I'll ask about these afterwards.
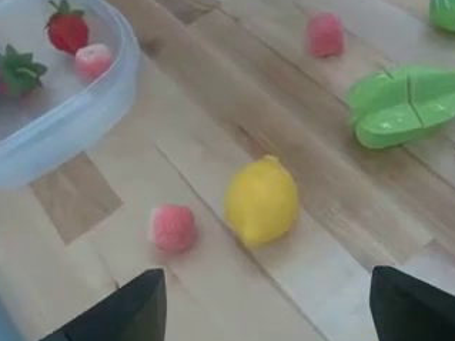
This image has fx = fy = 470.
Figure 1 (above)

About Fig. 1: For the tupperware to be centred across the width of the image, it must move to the right.
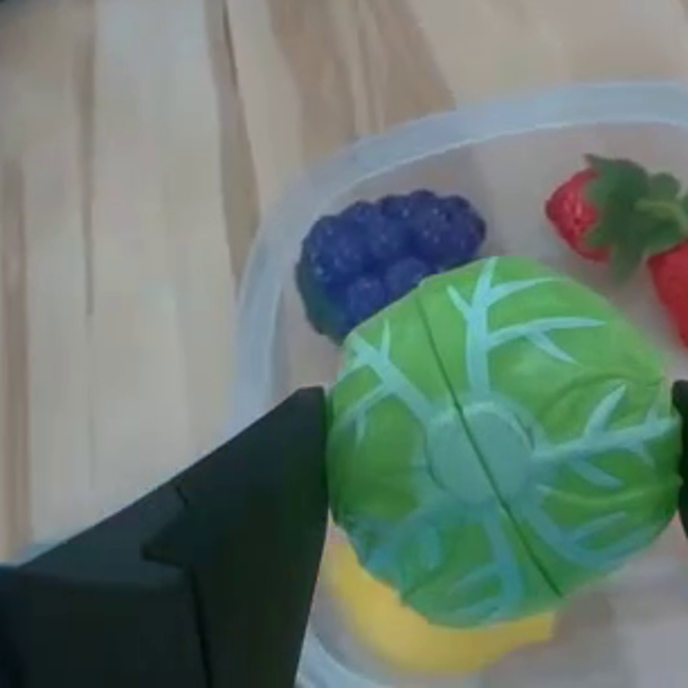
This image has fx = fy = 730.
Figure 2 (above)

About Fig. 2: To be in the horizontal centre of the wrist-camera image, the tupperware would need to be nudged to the left.
